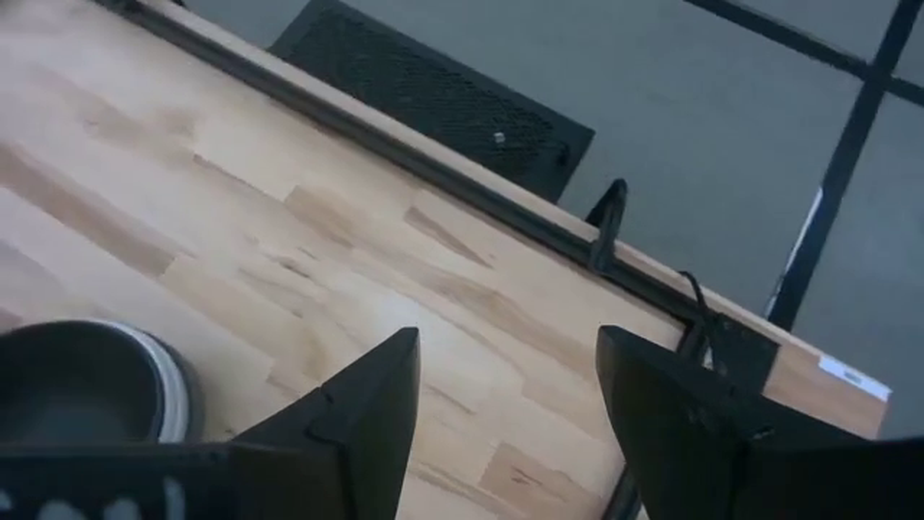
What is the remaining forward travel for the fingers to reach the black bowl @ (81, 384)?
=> Around 19.4 centimetres to go.
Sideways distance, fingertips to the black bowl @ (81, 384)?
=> Around 29.5 centimetres to the left.
